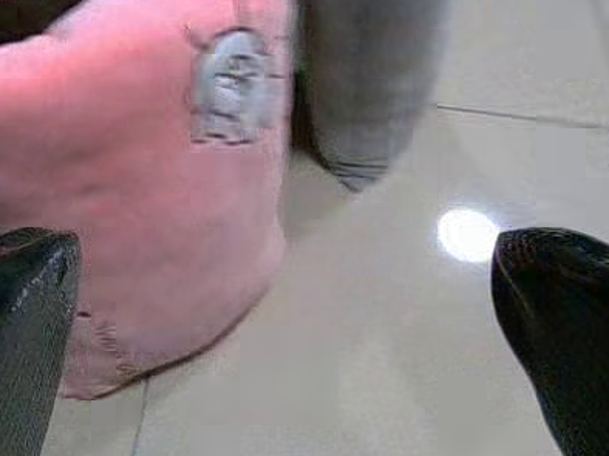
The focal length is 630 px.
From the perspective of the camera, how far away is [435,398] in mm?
625

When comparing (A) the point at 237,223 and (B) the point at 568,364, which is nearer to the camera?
(B) the point at 568,364

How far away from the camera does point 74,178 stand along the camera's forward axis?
35.6cm

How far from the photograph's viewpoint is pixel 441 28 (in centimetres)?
59.8

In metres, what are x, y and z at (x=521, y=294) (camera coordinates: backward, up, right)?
(-0.100, -0.010, 0.033)

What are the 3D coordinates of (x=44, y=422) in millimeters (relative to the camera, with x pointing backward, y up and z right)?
(-88, -28, -37)

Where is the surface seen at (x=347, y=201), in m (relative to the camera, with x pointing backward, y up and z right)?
(-0.725, 0.030, 0.046)

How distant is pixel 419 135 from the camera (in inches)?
31.51

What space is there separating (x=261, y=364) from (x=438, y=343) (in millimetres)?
179

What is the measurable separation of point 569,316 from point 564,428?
0.66 inches

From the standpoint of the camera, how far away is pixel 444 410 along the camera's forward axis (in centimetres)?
62.0

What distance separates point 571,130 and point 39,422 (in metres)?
0.861

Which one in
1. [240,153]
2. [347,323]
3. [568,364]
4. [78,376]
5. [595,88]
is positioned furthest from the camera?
[595,88]

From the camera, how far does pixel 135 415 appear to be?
1.890ft

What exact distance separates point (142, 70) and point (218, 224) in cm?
15.3

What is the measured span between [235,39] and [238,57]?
12 mm

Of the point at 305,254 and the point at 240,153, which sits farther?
the point at 305,254

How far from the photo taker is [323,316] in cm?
65.1

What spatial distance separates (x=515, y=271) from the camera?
0.101 meters

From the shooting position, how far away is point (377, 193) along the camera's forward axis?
0.739m

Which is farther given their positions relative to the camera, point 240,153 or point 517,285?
point 240,153

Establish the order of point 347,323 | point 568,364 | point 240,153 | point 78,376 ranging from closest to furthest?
point 568,364 → point 240,153 → point 78,376 → point 347,323

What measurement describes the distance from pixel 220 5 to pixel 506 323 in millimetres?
313
